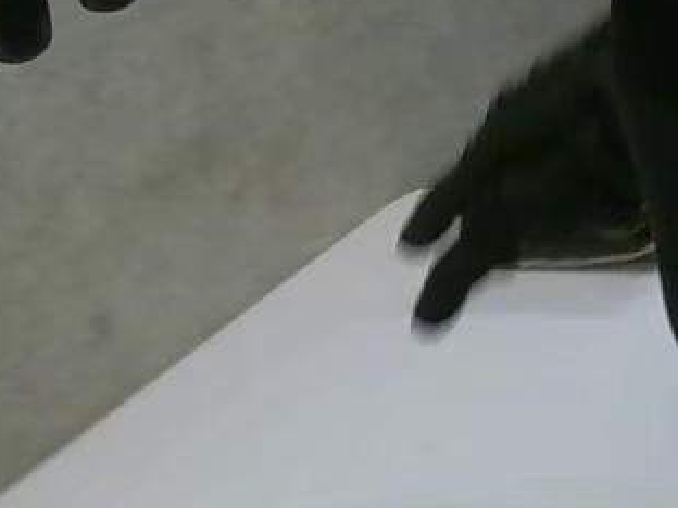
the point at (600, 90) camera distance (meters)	0.24
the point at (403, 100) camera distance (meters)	1.05
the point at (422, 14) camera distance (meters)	1.08
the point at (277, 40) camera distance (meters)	0.90
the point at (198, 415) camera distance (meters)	0.66
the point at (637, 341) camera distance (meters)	0.53
